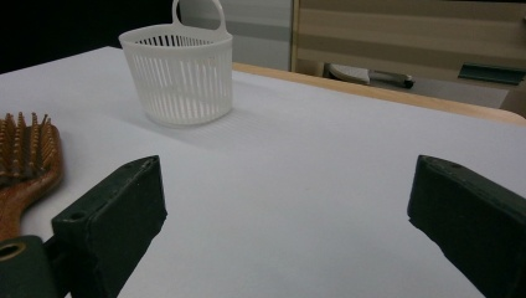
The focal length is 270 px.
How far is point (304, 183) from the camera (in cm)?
24.4
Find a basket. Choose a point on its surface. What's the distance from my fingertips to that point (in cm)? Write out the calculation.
Where the fingertips would meet: pixel (283, 164), depth ≈ 11.2 cm
Basket: pixel (178, 55), depth ≈ 27.4 cm
Forward = object depth − fingertip depth = 27.4 − 11.2 = 16.2 cm
Right of the fingertips ≈ -9.5 cm
Down from the fingertips ≈ -10.2 cm
Total distance = √(forward² + right² + down²) = √(16.2² + (-9.5)² + (-10.2)²) = 21.4 cm
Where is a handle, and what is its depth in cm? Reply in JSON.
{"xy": [221, 27], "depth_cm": 31.7}
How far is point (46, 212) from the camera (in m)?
0.22
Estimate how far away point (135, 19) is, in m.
1.10
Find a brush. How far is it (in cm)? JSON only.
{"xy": [31, 170], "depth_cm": 23.0}
